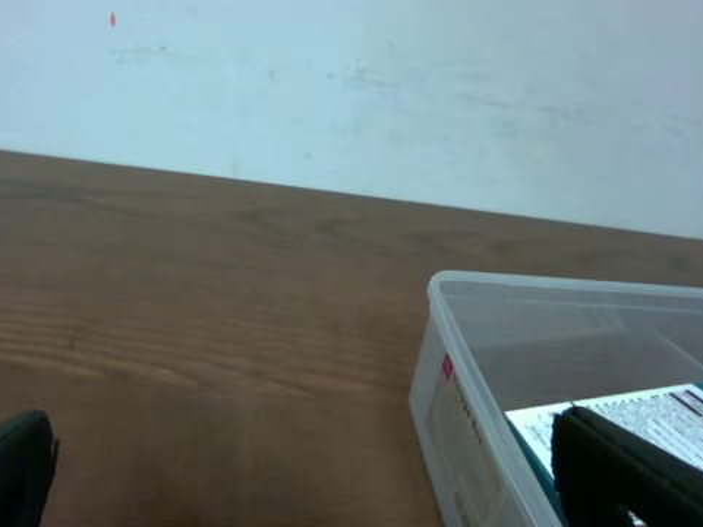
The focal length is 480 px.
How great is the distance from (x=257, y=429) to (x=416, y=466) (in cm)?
10.0

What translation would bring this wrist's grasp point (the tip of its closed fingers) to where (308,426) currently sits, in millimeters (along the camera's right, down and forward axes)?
(-20, 69, 204)

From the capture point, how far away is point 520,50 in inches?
21.23

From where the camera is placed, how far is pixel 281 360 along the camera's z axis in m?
0.344

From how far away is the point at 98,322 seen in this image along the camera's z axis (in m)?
0.338

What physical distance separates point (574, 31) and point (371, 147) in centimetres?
25.2

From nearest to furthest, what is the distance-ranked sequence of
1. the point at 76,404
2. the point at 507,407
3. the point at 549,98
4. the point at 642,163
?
the point at 76,404 → the point at 507,407 → the point at 549,98 → the point at 642,163

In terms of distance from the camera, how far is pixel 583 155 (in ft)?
2.015

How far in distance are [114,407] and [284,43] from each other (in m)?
0.411

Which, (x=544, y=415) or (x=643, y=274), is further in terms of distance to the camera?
(x=643, y=274)

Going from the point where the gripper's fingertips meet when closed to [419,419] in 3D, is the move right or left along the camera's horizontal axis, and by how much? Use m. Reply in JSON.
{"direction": "right", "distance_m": 0.051}

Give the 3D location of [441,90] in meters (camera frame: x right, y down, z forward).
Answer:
(0.102, -0.199, 0.554)

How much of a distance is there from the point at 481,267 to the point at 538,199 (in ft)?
0.600

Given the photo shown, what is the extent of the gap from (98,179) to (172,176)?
8.4 cm

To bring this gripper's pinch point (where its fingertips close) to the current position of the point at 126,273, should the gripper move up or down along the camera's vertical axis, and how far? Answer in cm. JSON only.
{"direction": "up", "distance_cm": 2.6}

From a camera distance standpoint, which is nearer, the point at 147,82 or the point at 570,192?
the point at 147,82

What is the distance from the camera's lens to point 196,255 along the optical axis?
438 millimetres

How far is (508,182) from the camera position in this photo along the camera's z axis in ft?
2.048

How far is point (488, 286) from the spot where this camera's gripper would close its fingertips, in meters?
0.219

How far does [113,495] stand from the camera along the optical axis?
0.235 m

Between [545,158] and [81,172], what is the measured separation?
565 mm

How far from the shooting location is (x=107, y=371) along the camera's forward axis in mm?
302

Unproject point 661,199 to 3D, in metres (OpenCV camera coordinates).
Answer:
(0.412, -0.085, 0.660)

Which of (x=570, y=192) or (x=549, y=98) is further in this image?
(x=570, y=192)

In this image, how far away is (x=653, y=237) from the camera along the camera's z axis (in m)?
0.685

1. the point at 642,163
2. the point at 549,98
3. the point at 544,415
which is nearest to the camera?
the point at 544,415

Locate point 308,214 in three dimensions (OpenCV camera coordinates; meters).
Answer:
(-0.051, -0.057, 0.550)
